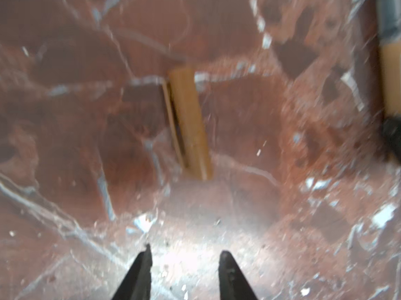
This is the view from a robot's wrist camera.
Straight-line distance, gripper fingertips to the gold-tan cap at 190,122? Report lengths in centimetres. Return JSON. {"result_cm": 6.2}
